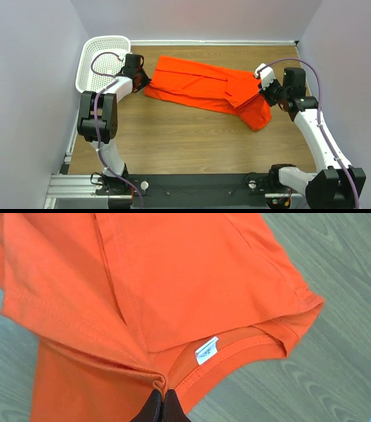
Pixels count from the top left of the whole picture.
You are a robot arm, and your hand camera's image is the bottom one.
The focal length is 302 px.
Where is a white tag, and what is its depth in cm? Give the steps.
Pixel: (206, 350)
Edges: (196, 360), (216, 343)
Apparent size = √((216 - 196)² + (360 - 343)²) = 26 px
Physical size ≈ 2.8 cm
Depth = focal length × physical size / apparent size = 302 × 2.8 / 26 = 32.5 cm
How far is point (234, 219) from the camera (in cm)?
31.7
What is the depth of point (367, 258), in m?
0.389
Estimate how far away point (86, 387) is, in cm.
25.5
